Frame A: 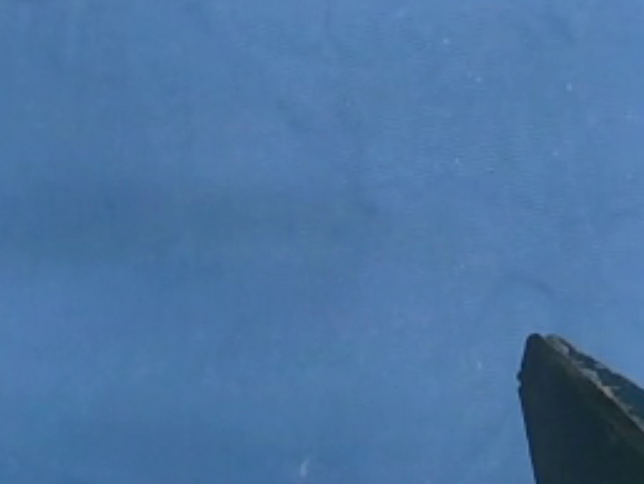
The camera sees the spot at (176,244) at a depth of 24 cm.
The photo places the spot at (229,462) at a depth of 25 cm.
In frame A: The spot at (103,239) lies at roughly 24 cm from the camera.
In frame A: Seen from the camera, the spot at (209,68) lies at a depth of 23 cm.
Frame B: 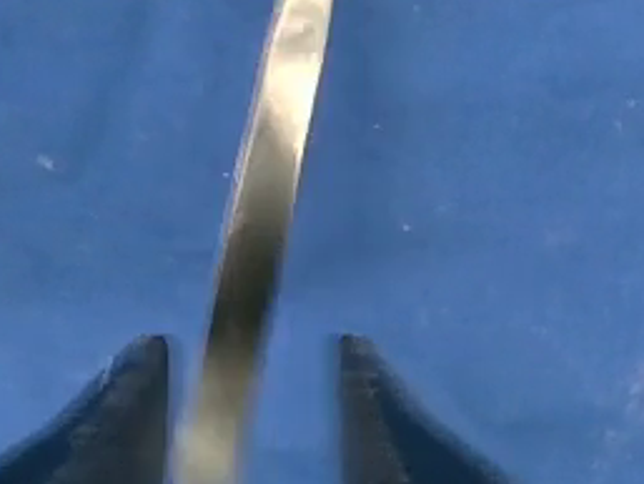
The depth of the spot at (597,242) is 20 cm.
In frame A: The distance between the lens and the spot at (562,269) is 26 cm.
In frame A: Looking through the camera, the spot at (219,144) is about 24 cm away.
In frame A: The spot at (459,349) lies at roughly 26 cm from the camera.
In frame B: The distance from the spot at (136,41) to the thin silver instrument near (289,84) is 3 cm.
